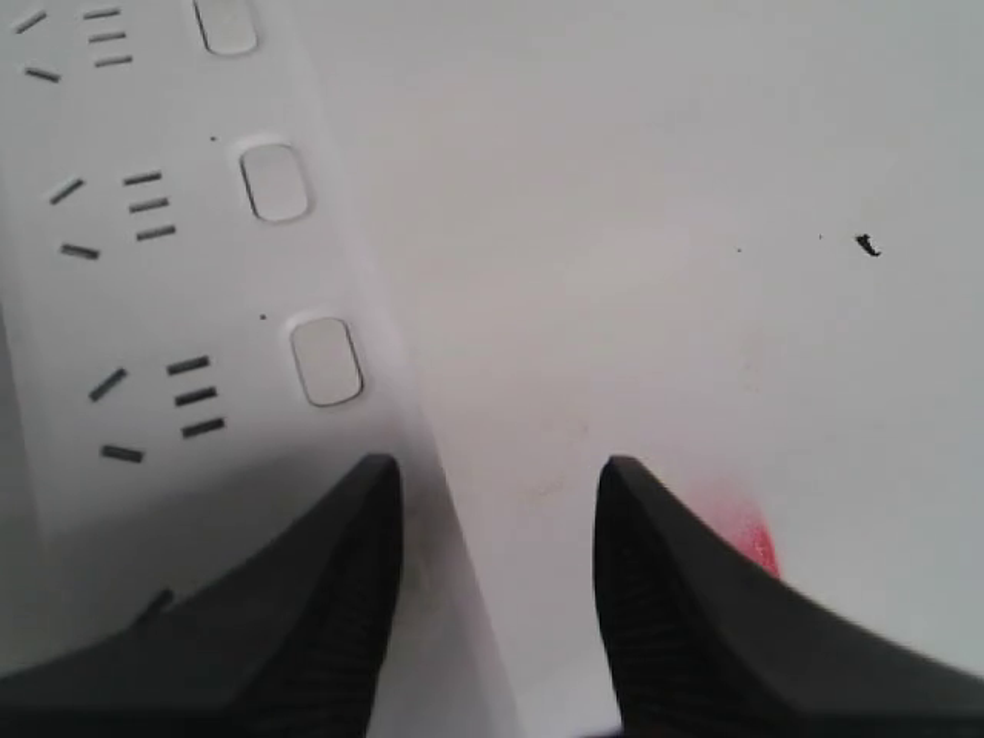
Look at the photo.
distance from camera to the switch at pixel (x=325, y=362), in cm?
15.4 centimetres
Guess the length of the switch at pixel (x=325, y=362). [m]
0.019 metres
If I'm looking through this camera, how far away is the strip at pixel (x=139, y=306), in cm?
15.1 centimetres
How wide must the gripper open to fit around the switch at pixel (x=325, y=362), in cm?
1.2 centimetres
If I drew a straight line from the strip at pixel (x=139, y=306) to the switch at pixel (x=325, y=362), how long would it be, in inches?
1.5 inches
